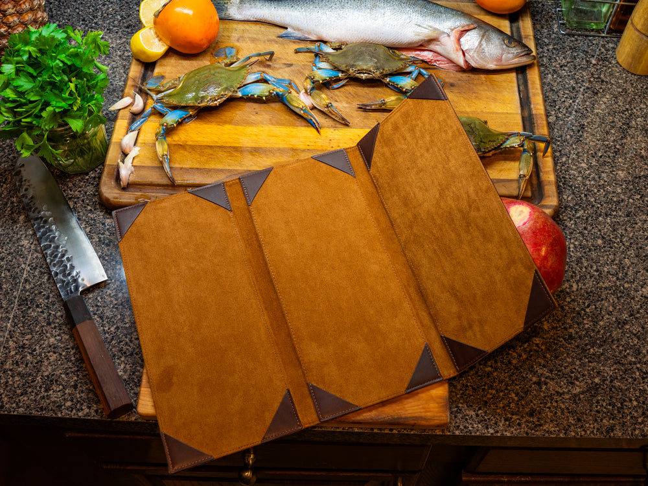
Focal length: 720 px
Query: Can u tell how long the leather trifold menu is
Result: I'd put the leather trifold menu at 42.4 centimetres.
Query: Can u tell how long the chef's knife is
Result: I'd put the chef's knife at 33.2 centimetres.
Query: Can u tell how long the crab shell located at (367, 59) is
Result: I'd put the crab shell located at (367, 59) at 13.9 centimetres.
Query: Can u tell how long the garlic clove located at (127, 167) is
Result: I'd put the garlic clove located at (127, 167) at 5.5 centimetres.
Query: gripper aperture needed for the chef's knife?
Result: Somewhere near 5.7 centimetres.
